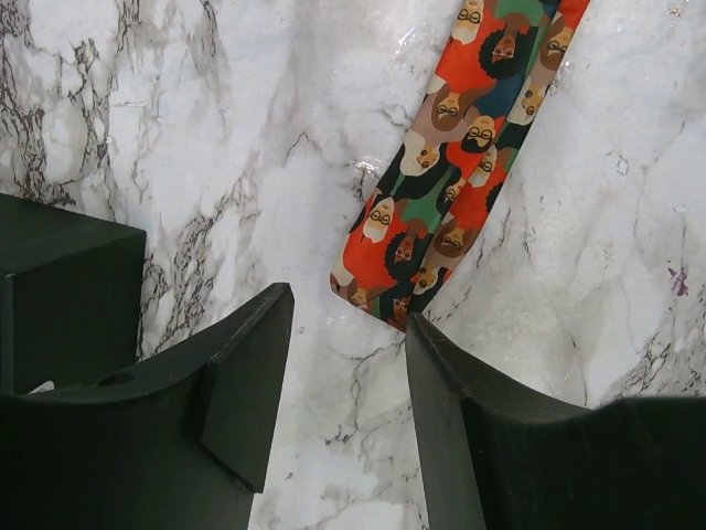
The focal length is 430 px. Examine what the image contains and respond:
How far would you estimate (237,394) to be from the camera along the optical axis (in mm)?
97

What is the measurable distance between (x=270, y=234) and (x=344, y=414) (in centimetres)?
10.1

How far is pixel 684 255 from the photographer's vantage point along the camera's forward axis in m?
0.185

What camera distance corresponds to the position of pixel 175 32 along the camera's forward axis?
0.606 ft

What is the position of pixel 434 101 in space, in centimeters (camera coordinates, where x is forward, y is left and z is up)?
(17.1, -3.1, 6.7)

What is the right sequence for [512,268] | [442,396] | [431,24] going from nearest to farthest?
[442,396] → [431,24] → [512,268]

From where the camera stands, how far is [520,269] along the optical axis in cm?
19.5

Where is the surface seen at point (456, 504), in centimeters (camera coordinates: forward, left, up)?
(8.1, -1.9, -4.4)

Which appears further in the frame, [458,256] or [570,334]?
[570,334]

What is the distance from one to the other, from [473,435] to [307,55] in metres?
0.167

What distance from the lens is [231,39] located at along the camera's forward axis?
183 mm

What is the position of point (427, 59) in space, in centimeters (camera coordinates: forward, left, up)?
(17.6, -2.9, 8.6)

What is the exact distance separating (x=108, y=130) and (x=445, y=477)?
0.205 metres

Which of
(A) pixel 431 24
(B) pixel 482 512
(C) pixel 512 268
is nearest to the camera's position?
(B) pixel 482 512

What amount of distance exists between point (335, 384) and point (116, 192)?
5.67 inches

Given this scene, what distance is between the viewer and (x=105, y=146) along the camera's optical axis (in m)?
0.202

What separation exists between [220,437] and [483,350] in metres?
0.149

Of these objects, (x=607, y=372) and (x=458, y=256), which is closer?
(x=458, y=256)

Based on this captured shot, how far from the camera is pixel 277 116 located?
7.45 inches

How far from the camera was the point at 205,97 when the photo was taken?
0.191 meters

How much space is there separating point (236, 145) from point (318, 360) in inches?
4.37

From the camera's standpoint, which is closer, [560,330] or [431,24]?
[431,24]

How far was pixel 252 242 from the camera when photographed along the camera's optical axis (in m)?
0.207
